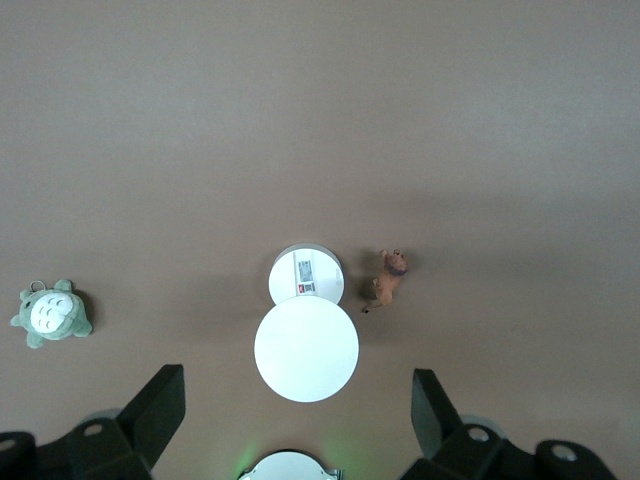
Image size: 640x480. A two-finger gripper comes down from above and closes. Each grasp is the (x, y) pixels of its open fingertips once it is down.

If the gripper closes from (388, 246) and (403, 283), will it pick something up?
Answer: Yes

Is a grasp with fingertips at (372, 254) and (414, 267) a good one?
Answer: Yes

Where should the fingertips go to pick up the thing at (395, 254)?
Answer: [[373, 271], [402, 279]]

